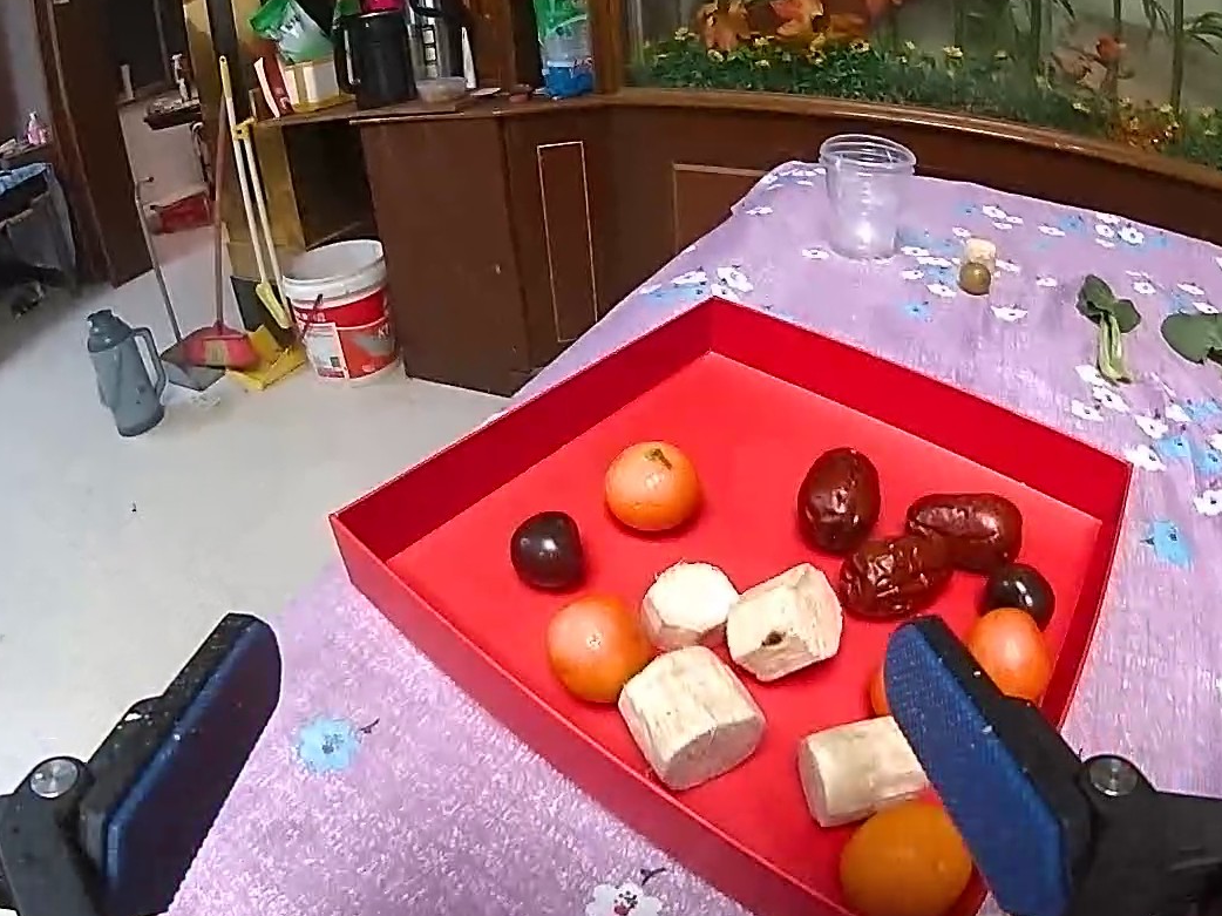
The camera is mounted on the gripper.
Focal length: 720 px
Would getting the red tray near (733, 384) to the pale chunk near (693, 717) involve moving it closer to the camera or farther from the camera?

closer

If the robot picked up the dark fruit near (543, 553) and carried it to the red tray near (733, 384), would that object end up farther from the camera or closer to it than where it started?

farther

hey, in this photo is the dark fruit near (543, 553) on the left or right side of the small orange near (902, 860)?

left

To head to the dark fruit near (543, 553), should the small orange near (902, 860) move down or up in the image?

up

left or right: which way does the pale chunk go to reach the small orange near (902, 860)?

right

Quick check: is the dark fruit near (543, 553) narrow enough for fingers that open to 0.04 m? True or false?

true

